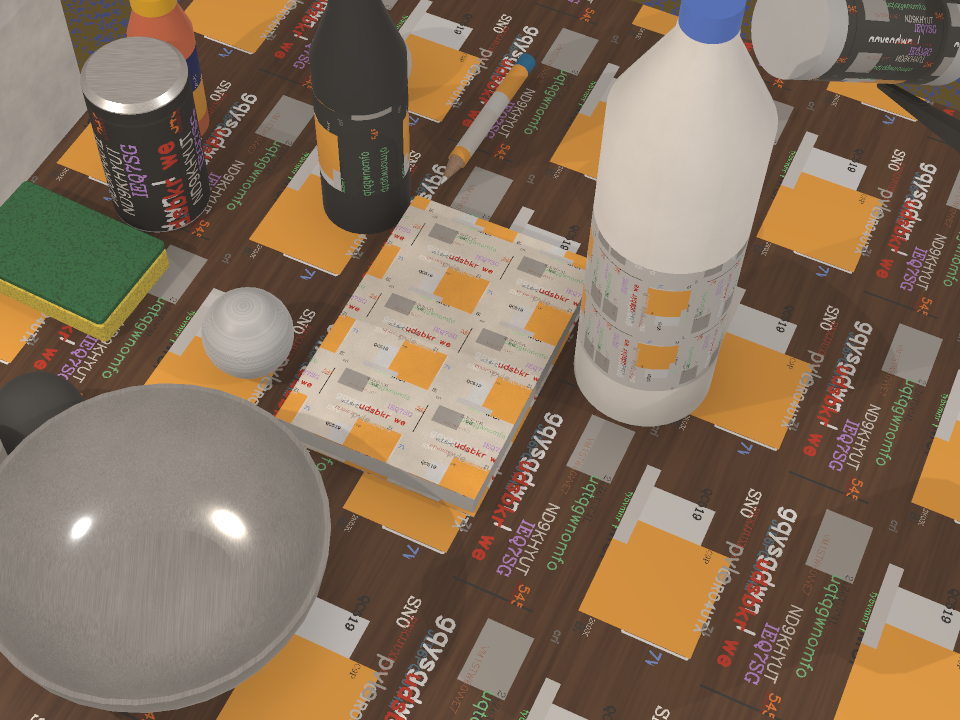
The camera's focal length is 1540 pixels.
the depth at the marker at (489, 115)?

Around 42.6 in

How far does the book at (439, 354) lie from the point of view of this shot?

Around 37.6 in

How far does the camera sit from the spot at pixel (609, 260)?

Around 33.2 in

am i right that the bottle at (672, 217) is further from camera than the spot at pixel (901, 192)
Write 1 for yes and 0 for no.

0

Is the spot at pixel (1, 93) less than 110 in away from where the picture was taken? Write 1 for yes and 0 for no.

1

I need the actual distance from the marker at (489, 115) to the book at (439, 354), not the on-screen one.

Around 8.4 in

